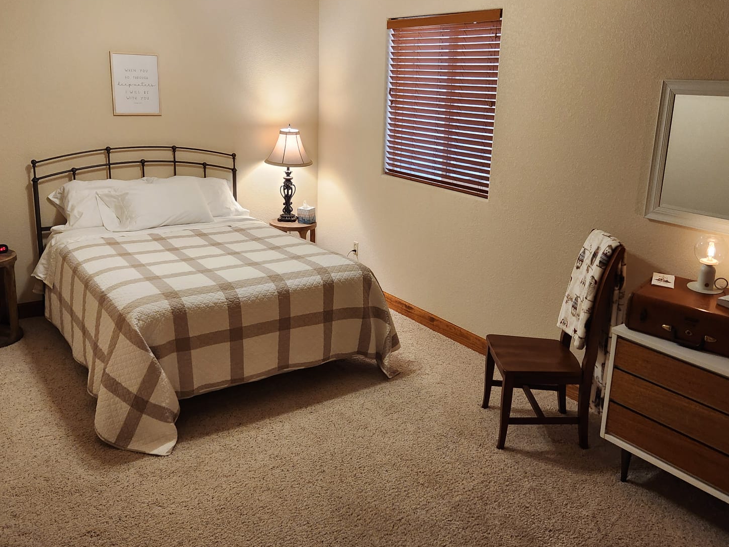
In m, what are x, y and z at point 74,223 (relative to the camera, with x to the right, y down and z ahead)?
(-1.89, -0.33, 4.12)

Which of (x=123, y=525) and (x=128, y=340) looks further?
(x=128, y=340)

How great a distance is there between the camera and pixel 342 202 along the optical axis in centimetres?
522

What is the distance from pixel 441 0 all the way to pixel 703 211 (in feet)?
6.91

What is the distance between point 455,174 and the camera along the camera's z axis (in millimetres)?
4106

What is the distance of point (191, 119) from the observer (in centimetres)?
479

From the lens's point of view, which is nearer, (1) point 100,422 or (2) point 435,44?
(1) point 100,422

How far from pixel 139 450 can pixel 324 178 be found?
3056mm

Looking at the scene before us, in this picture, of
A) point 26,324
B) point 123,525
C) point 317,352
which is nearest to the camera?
point 123,525

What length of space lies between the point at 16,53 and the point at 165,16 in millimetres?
1029

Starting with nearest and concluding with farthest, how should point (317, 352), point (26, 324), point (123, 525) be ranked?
point (123, 525) < point (317, 352) < point (26, 324)

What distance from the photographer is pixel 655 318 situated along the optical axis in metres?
2.56

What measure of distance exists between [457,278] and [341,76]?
197 centimetres

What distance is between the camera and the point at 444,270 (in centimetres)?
427

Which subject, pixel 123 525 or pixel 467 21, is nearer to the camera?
pixel 123 525

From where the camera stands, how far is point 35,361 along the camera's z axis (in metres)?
3.74

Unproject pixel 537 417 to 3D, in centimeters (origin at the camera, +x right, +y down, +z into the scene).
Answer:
(84, 69, 316)

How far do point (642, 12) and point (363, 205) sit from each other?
8.41 feet

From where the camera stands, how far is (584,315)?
2.87m

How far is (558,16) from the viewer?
323cm

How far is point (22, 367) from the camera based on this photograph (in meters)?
3.67

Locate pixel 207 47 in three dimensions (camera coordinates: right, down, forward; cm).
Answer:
(-118, -171, 470)

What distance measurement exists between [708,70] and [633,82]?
0.35 metres
